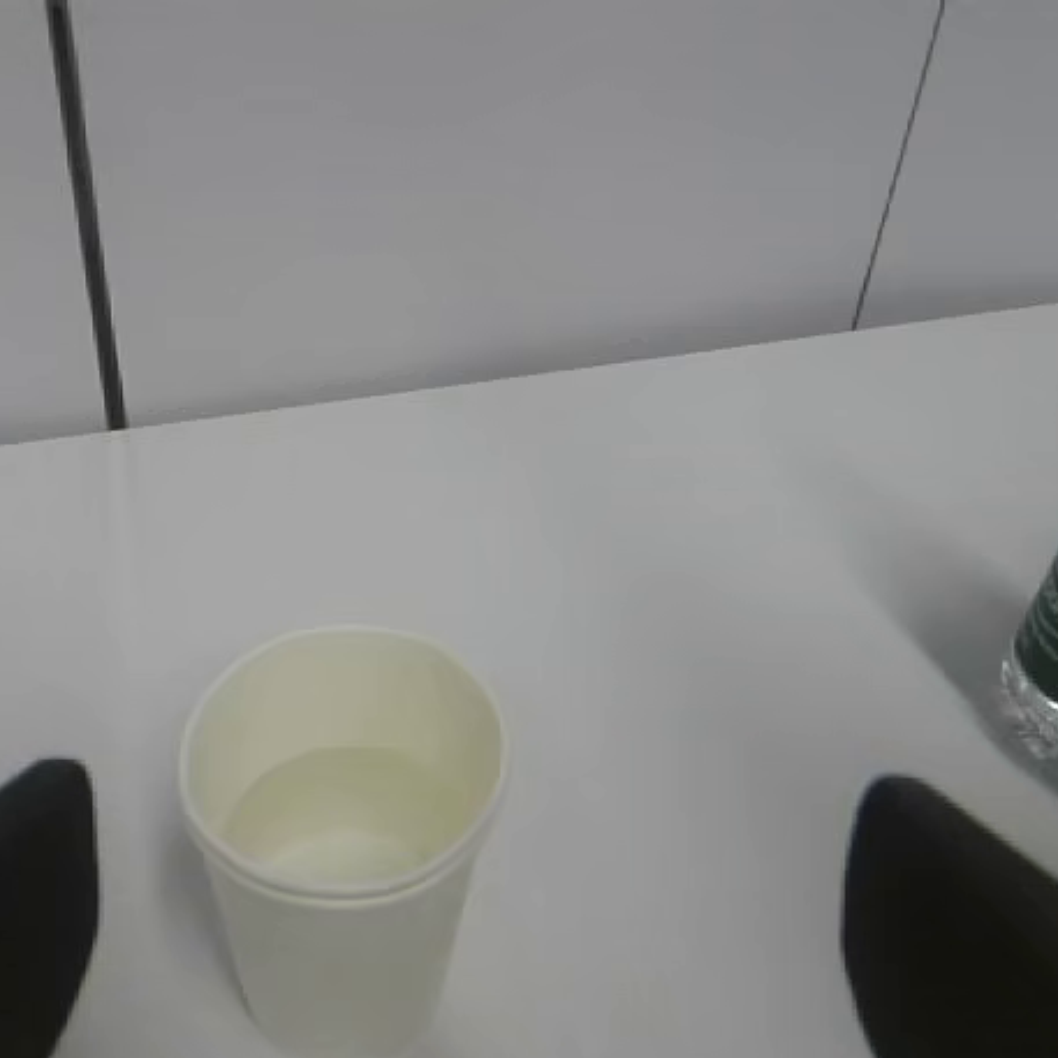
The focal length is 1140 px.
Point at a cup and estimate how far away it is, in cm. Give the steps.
Position in the image: (348, 751)
Edge pixels: (261, 1026), (384, 630)
Size in the image = sqrt((384 - 261)**2 + (1026 - 630)**2) = 415 px
Physical size ~ 9.5 cm
Depth = focal length * physical size / size in the image = 1140 * 9.5 / 415 = 26.1 cm
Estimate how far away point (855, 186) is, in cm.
55.6
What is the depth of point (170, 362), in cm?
48.2
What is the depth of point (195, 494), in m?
0.445
